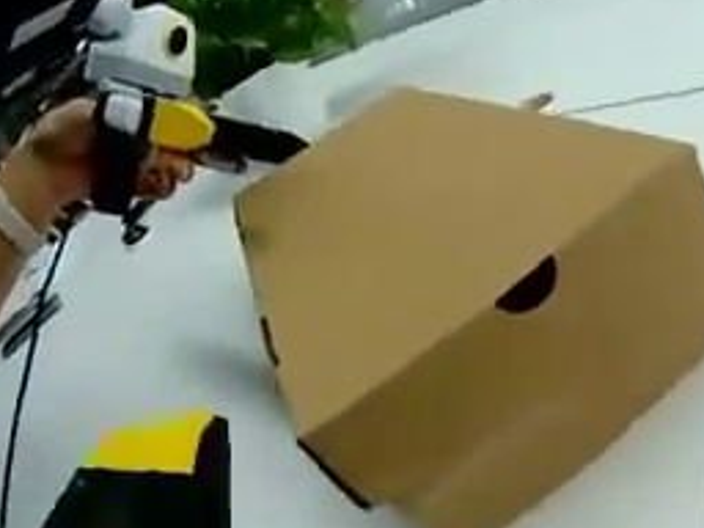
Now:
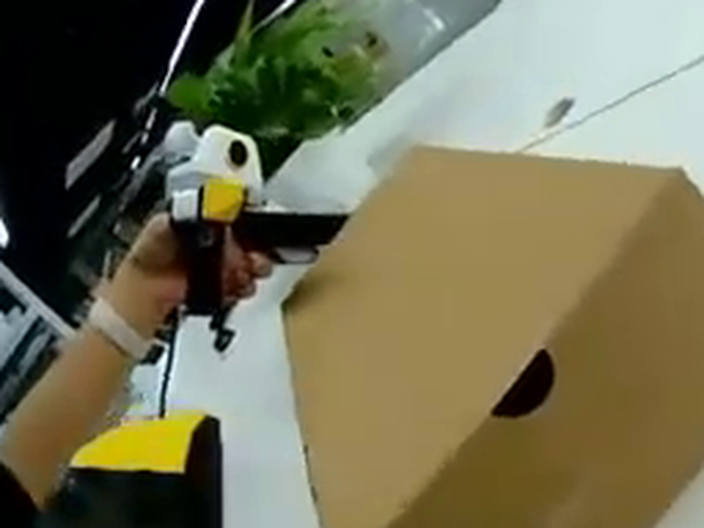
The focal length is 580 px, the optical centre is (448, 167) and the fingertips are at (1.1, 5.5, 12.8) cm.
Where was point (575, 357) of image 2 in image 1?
[572, 276]
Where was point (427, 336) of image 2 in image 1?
[415, 239]
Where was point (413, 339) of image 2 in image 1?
[398, 240]
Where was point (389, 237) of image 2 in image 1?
[368, 156]
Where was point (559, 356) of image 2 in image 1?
[562, 267]
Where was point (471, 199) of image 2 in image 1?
[466, 138]
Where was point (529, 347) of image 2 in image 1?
[534, 256]
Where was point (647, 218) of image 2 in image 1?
[656, 176]
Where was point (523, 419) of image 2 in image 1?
[519, 317]
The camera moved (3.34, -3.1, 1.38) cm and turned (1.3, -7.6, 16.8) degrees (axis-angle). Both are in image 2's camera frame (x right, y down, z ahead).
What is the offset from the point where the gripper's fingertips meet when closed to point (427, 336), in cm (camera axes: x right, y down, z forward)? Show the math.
Same point in image 1: (415, 239)
Lens distortion: small
With the camera's turn undone = (415, 239) rotated by (-1.3, 7.6, -16.8) degrees = (515, 248)
Disparity in x = 515 − 427 = 88 px
Pixels from centre = 515 − 448 = 67 px
Depth = (focal length × move right − pixels from centre × move ahead) / disparity = (580 × 3.34 − 67 × 1.38) / 88 = (1937.2 − 92.46) / 88 = 1844.74 / 88 = 21.0 cm
Right of the camera ≈ -0.8 cm
Down from the camera ≈ 6.3 cm
From the fingertips = (right, down, depth) − fingertips = (-0.8, 6.3, 21.0) − (1.1, 5.5, 12.8) = (-1.9, 0.8, 8.2) cm
Between the fingers? no
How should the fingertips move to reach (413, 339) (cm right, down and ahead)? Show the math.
Same point in image 1: (398, 240)
Lens distortion: small
With the camera's turn undone = (398, 240) rotated by (-1.3, 7.6, -16.8) degrees = (499, 253)
Disparity in x = 499 − 413 = 86 px
Pixels from centre = 499 − 448 = 51 px
Depth = (focal length × move right − pixels from centre × move ahead) / disparity = (580 × 3.34 − 51 × 1.38) / 86 = (1937.2 − 70.38) / 86 = 1866.82 / 86 = 21.7 cm
Right of the camera ≈ -1.3 cm
Down from the camera ≈ 6.6 cm
From the fingertips = (right, down, depth) − fingertips = (-1.3, 6.6, 21.7) − (1.1, 5.5, 12.8) = (-2.4, 1.1, 8.9) cm
Between the fingers? no
